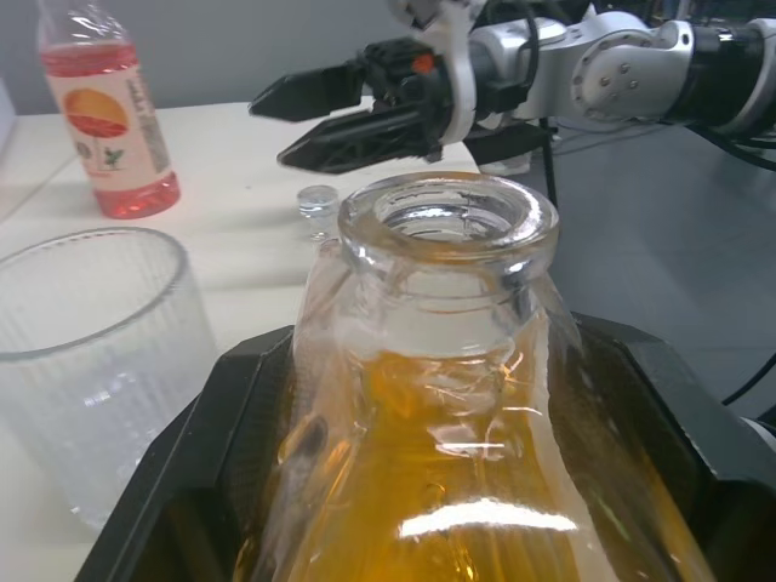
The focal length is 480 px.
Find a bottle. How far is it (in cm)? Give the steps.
Position in the image: (87, 51)
Endpoints: (65, 117), (147, 91)
Apparent size = sqrt((147 - 65)^2 + (117 - 91)^2) = 86 px
Actual size ≈ 5.9 cm
Depth = focal length * actual size / apparent size = 480 * 5.9 / 86 = 32.9 cm
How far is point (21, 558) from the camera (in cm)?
16.9
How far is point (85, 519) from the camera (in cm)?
16.8
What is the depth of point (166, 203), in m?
0.388
